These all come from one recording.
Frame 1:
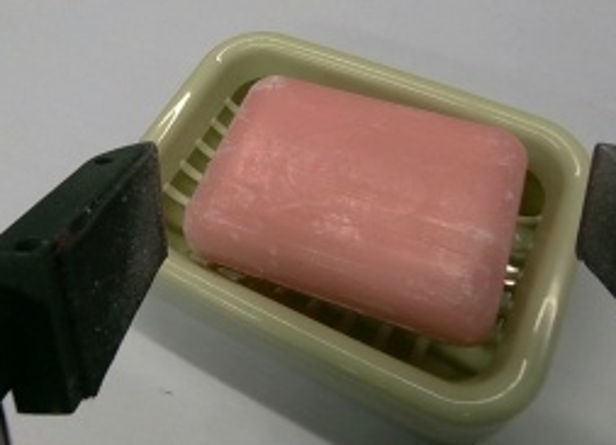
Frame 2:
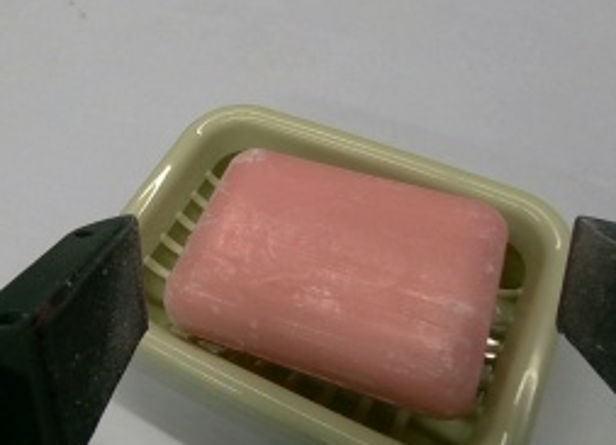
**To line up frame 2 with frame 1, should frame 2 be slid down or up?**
up

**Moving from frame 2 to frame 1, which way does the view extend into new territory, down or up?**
down

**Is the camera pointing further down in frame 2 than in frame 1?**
no

